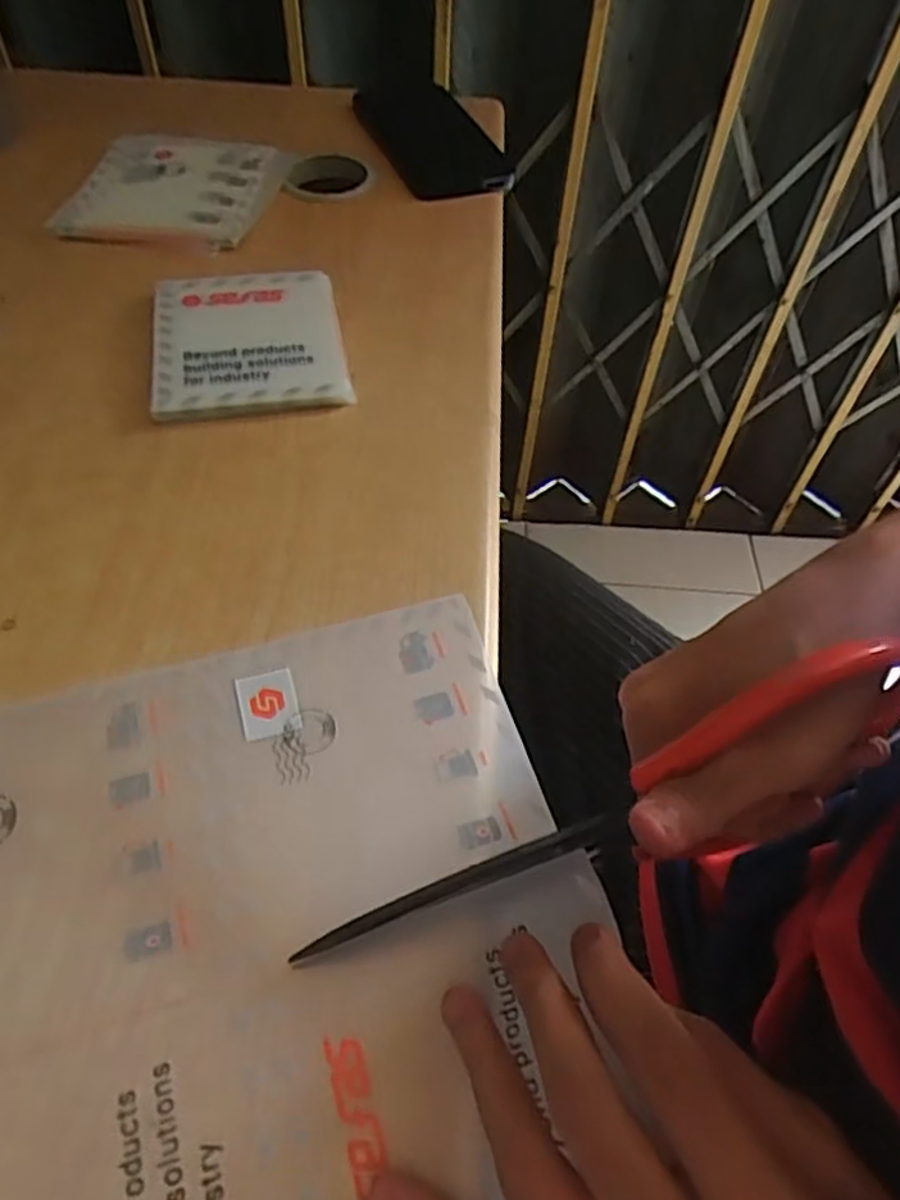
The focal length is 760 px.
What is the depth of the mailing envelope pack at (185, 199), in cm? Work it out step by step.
Endpoints: (47, 226), (294, 161)
Real span ~ 16.4 cm
Span in the image = sqrt((294 - 47)**2 + (226 - 161)**2) = 255 px
Distance = focal length * real span / span in the image = 760 * 16.4 / 255 = 48.9 cm
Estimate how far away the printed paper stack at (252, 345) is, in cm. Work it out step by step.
Endpoints: (151, 348), (344, 348)
Real span ~ 10.3 cm
Span in the image = 344 - 151 = 193 px
Distance = focal length * real span / span in the image = 760 * 10.3 / 193 = 40.6 cm
